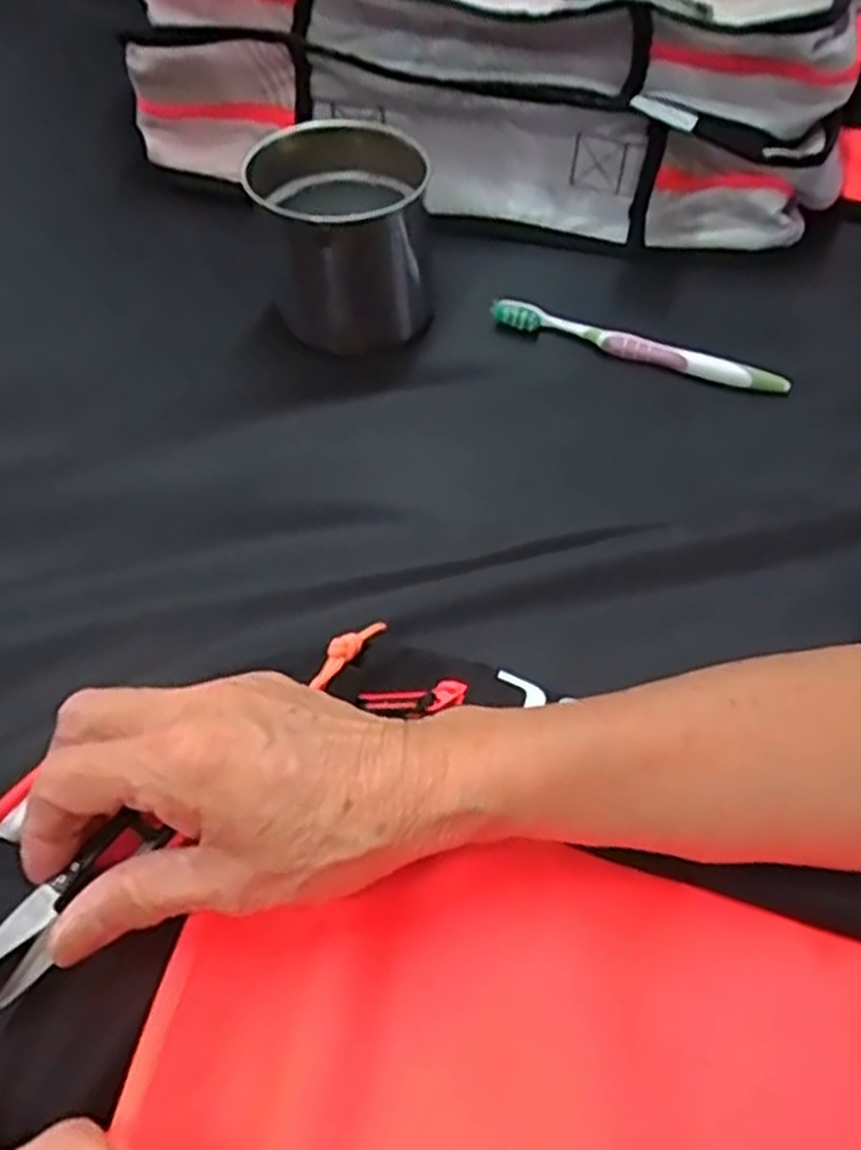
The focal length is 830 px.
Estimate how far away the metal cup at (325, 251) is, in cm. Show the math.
Opposite edges: (335, 119), (335, 354)
Actual size across the view ≈ 14.4 cm
Apparent size = 354 - 119 = 235 px
Distance = focal length × actual size / apparent size = 830 × 14.4 / 235 = 50.9 cm
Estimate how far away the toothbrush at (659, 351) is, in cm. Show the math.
Opposite edges: (491, 308), (789, 387)
Actual size across the view ≈ 19.2 cm
Apparent size = √((789 - 491)² + (387 - 308)²) = 308 px
Distance = focal length × actual size / apparent size = 830 × 19.2 / 308 = 51.7 cm
